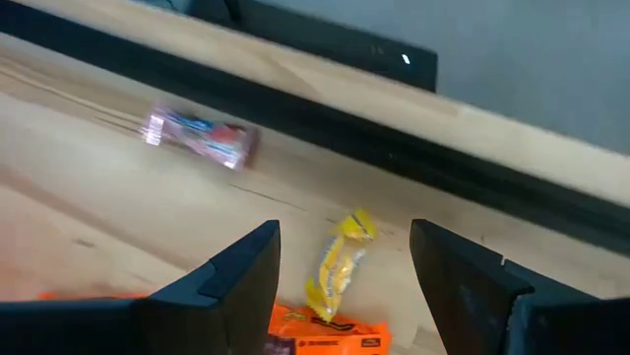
Looking at this photo, what's the depth of the yellow candy near (339, 261) (cm)? Round it. Answer: It's roughly 16 centimeters from the lens.
What is the distance between the camera and the pink candy near (201, 138) (cm)? Round it. Answer: Maybe 18 centimeters.
What distance separates the orange candy near (325, 334) from the camera (cm)? Round it. Answer: Its depth is about 15 centimeters.
The spot at (47, 248) — depth (cm)? Round it. Answer: 20 centimeters from the camera.
am i right that the spot at (469, 303) is further from camera than the spot at (547, 235)
Write 1 for yes and 0 for no. Answer: 0
How far does the spot at (69, 157) lie from the point of view of this shot (cm)? Round it. Answer: Approximately 20 centimeters.
